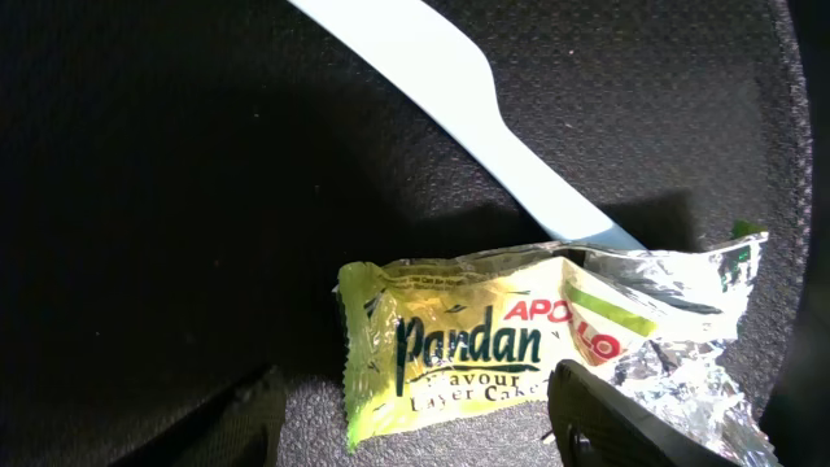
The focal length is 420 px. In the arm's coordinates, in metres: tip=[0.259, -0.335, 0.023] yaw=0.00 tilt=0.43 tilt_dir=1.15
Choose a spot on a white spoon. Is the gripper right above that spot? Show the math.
White spoon: at (396, 31)
Where the gripper would land: (401, 355)
Gap right in the image ~ -0.002 m
Gap up in the image ~ 0.086 m
Image right, in the arm's axes = (cos(yaw), sin(yaw)) = (cos(0.00), sin(0.00)) = (1.000, 0.000)
Image up, in the arm's axes = (-sin(yaw), cos(yaw)) = (0.000, 1.000)
Move = gap right * image right + gap up * image up = -0.002 * (1.000, 0.000) + 0.086 * (0.000, 1.000) = (-0.002, 0.086) m
New position = tip + move = (0.259, -0.335) + (-0.002, 0.086) = (0.257, -0.249) m
Length of the move = sqrt((-0.002)**2 + 0.086**2) = 0.086 m
Lined up (within 0.02 m)? 0.086 >= 0.02, so no
